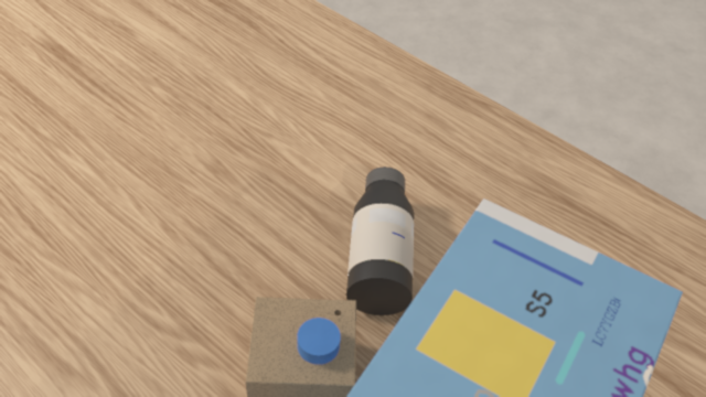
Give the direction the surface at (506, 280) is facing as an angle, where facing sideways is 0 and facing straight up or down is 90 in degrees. around 90°
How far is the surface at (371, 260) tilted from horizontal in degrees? around 20°
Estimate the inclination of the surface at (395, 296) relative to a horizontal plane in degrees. around 90°
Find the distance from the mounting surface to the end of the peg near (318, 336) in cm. around 1.0 centimetres
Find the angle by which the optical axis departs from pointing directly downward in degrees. around 42°
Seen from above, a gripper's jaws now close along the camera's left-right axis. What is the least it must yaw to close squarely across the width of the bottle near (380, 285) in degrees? around 1°
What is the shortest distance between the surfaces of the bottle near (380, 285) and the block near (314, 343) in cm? around 2.2 centimetres
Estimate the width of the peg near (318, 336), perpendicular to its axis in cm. around 2.5 centimetres
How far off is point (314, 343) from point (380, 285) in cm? around 7.4 centimetres
